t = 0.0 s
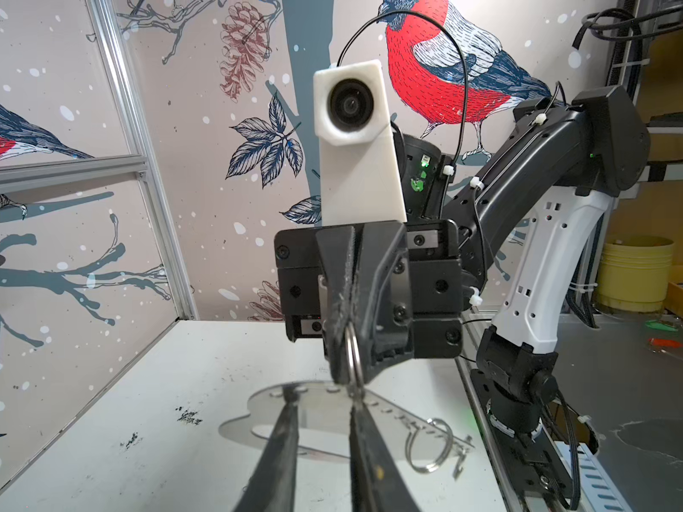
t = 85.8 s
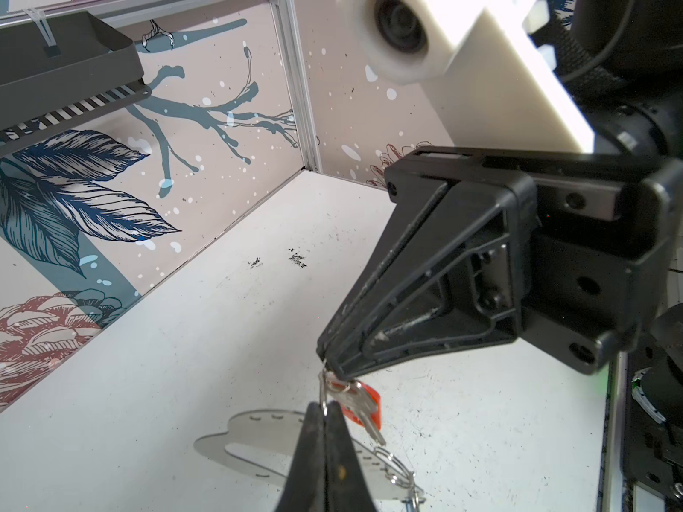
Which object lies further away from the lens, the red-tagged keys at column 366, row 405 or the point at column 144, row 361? The point at column 144, row 361.
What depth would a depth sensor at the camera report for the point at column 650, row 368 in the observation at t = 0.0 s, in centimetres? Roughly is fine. 55 cm.
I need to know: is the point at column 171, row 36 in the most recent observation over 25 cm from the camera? Yes.
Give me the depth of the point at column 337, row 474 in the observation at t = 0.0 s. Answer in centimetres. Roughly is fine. 41 cm.
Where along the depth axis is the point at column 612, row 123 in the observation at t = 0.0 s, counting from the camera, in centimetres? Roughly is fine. 29 cm.
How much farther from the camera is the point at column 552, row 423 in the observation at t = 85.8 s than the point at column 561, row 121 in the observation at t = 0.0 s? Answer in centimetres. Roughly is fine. 5 cm.
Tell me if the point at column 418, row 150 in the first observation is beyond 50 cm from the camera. No.
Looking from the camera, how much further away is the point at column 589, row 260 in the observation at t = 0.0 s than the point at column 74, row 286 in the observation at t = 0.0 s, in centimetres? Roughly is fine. 11 cm.
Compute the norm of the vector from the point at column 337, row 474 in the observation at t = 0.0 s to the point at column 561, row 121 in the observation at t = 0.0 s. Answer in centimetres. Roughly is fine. 48 cm.
